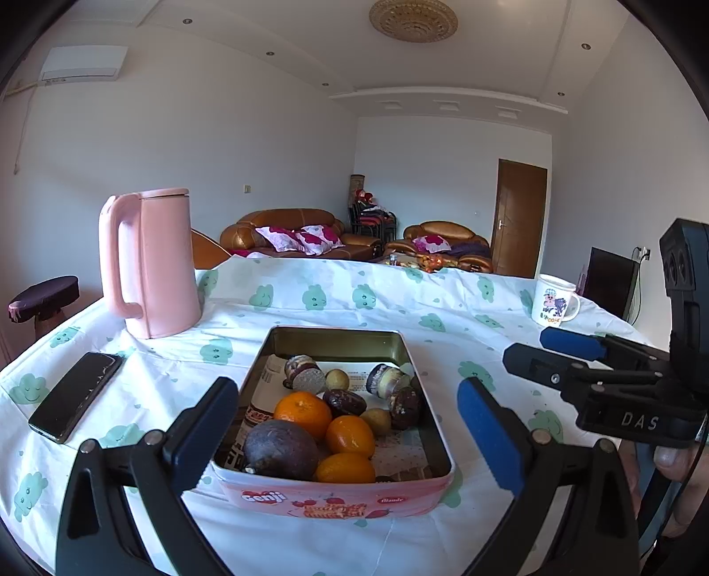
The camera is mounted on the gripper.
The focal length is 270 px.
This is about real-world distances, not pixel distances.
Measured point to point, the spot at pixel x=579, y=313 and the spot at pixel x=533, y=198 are 4.25m apart.
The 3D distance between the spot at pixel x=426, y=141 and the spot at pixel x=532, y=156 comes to 1.88m.
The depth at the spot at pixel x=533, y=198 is 3.40m.
